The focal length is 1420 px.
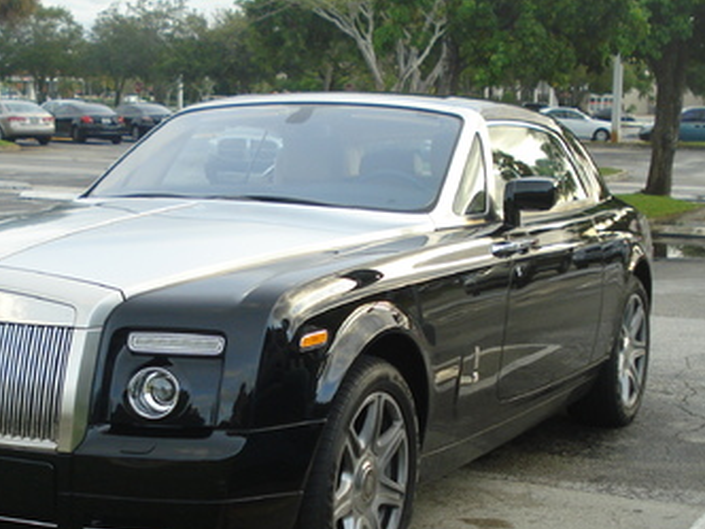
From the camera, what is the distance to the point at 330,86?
61088mm

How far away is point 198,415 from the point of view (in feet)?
13.4

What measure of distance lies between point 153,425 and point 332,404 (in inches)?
22.5

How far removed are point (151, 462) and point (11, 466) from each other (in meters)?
0.43

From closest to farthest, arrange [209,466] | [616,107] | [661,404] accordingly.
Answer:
[209,466] → [661,404] → [616,107]

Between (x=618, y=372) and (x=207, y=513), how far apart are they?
375 centimetres

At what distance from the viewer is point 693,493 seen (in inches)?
248

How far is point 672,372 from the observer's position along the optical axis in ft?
30.3

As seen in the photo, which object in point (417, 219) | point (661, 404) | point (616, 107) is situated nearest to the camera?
point (417, 219)

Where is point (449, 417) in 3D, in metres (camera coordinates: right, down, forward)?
(0.35, 0.56, 5.26)

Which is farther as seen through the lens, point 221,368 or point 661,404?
point 661,404

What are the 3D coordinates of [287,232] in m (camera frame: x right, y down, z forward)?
(-0.23, -0.11, 5.11)

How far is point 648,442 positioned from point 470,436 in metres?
2.04

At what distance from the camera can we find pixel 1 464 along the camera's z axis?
410cm

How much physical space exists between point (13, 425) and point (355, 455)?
3.63ft

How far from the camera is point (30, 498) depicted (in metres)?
4.08

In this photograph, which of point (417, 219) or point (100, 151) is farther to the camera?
point (100, 151)

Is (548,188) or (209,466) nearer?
(209,466)

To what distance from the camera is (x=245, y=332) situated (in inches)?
163

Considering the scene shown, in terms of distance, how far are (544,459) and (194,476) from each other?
10.3ft

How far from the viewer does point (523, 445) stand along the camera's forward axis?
7.17 m

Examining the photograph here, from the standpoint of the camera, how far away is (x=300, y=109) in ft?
20.3

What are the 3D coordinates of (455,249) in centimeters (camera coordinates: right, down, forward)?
(38, -5, 540)
